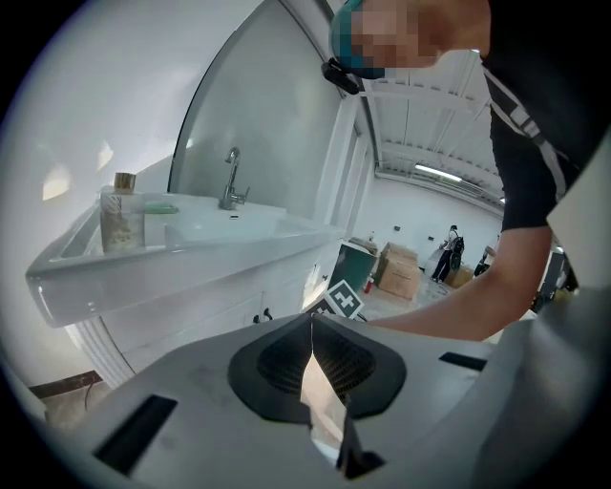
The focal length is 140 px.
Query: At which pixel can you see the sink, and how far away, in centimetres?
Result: <210, 229>, 45 centimeters
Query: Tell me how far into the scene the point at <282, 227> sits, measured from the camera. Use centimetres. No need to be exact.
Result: 78 centimeters.
